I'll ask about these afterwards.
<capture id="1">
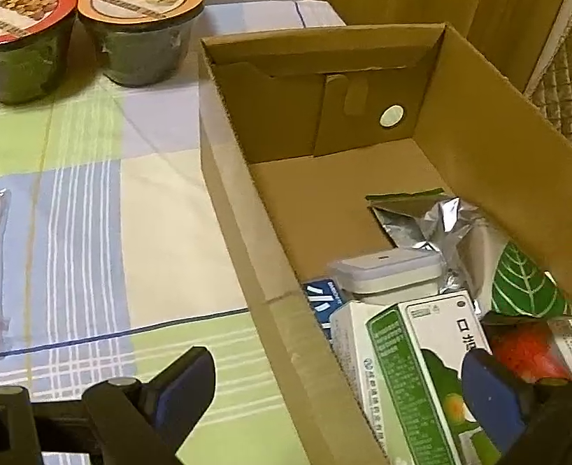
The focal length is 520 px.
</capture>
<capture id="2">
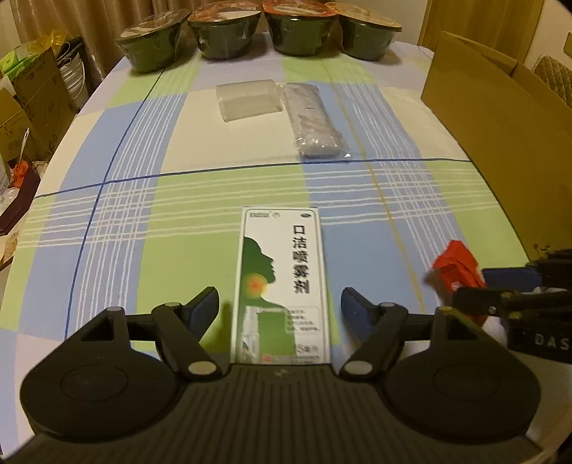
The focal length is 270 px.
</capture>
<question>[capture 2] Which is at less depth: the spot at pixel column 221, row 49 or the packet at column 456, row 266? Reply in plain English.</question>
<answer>That would be the packet at column 456, row 266.</answer>
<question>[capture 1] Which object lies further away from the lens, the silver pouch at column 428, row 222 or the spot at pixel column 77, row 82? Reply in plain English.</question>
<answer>The spot at pixel column 77, row 82 is farther.</answer>
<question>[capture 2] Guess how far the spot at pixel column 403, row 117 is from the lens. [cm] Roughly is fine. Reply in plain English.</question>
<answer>About 32 centimetres.</answer>
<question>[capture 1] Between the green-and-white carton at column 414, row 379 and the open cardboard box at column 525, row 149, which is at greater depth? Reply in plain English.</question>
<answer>Farther: the open cardboard box</answer>
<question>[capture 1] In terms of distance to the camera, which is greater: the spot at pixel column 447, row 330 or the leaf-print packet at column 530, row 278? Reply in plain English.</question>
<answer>Looks like the leaf-print packet at column 530, row 278.</answer>
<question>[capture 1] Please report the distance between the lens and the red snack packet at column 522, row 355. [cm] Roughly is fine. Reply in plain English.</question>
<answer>Roughly 30 centimetres.</answer>
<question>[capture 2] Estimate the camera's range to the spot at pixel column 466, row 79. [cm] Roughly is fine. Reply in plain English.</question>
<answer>Somewhere near 24 centimetres.</answer>
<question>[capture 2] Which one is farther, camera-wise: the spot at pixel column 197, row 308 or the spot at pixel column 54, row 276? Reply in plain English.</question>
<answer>Probably the spot at pixel column 54, row 276.</answer>
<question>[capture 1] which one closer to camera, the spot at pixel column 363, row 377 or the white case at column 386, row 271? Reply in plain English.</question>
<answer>Pretty sure it's the spot at pixel column 363, row 377.</answer>
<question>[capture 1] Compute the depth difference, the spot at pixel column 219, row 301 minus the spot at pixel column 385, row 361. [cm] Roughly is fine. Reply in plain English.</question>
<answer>About 10 centimetres.</answer>
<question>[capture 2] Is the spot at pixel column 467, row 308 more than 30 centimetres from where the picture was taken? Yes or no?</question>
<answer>no</answer>
